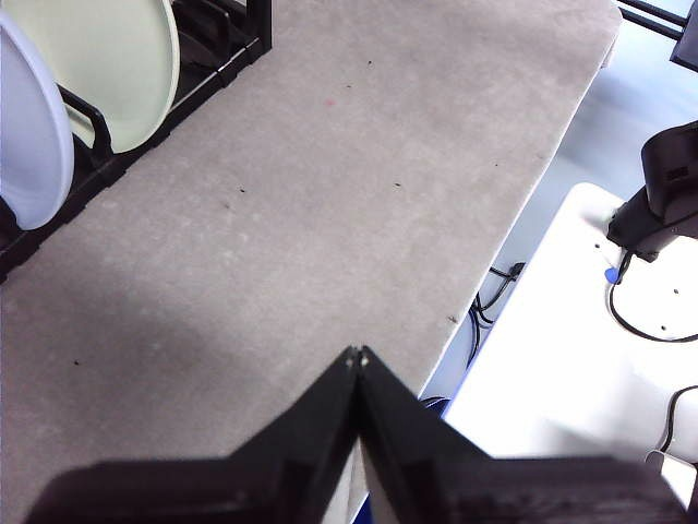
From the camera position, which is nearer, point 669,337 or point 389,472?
point 389,472

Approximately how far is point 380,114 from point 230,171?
0.19 m

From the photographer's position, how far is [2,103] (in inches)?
15.78

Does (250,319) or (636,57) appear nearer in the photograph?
(250,319)

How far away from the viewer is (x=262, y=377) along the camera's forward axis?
0.42m

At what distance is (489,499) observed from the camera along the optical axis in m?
0.05

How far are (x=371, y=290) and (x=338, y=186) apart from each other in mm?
123

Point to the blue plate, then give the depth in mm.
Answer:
(32, 135), 405 mm

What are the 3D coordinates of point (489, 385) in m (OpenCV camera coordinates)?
(0.120, 0.112, 0.454)

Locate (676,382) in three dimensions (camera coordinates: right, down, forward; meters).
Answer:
(0.307, 0.115, 0.478)

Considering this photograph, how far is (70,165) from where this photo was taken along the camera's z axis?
0.39 metres

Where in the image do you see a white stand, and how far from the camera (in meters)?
(567, 372), 0.468 meters

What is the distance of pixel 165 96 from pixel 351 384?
0.43 meters

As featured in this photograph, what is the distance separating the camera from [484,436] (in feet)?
1.41

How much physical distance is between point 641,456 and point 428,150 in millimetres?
367

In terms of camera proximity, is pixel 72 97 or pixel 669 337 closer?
pixel 72 97

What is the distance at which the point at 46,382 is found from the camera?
1.306 feet

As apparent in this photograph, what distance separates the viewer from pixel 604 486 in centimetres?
5.3

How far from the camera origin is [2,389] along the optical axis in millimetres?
391
